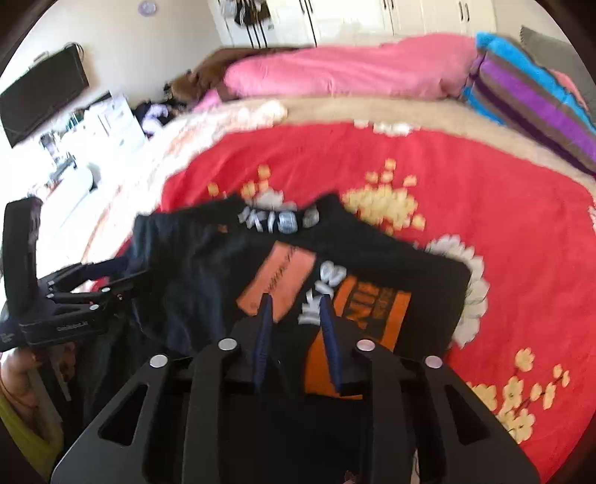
camera depth of the surface at [269, 162]: 33.3 cm
farthest of the surface at [173, 296] and the surface at [318, 393]: The surface at [173, 296]
the surface at [365, 64] observed depth: 47.4 cm
the surface at [326, 244] camera distance: 20.7 cm
the surface at [132, 408] z-depth: 4.2 cm
dist the surface at [269, 162] to the surface at [132, 408]: 34.1 cm
